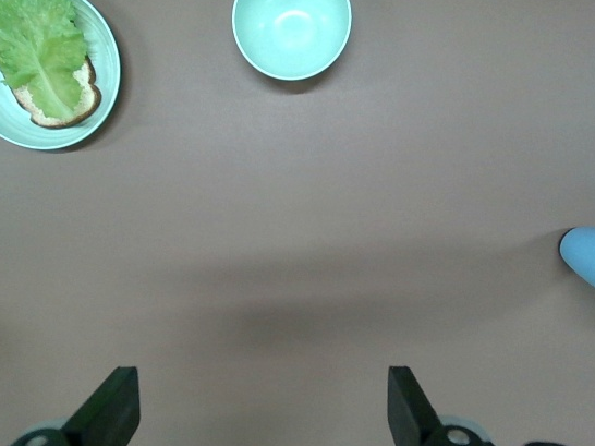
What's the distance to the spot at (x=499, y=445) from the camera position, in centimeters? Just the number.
60.5
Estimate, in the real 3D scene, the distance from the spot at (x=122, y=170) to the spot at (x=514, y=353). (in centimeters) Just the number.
58.7
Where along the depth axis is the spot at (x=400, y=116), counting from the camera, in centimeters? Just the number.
54.2
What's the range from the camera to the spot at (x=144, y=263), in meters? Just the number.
0.567
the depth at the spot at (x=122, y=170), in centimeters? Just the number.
55.0
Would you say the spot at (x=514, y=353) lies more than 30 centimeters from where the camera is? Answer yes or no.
Yes.
